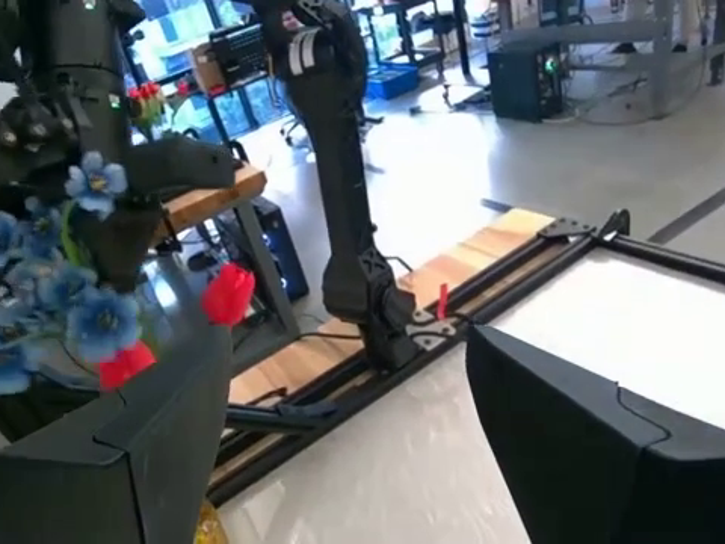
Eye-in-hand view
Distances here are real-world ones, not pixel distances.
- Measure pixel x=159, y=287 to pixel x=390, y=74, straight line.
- Approx. 3504 millimeters.
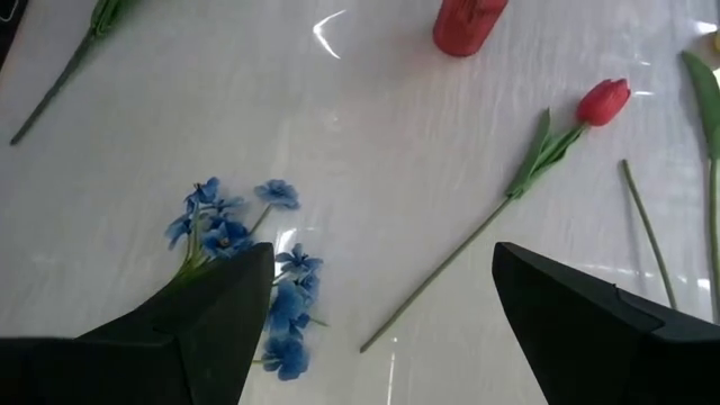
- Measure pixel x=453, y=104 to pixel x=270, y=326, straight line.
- Approx. 256 millimeters.
